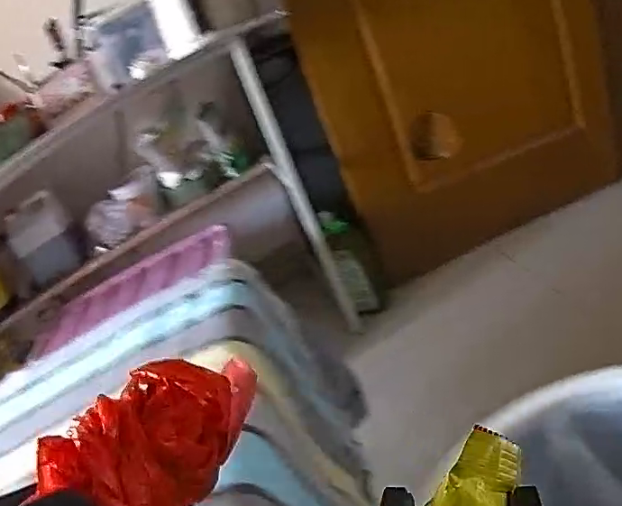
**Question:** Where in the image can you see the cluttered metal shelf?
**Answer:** <98, 187>

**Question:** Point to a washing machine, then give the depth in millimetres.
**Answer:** no washing machine in this image

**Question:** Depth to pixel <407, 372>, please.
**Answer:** approx. 1090 mm

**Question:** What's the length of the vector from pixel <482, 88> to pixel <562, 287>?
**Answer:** approx. 515 mm

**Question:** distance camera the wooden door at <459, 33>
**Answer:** approx. 1200 mm

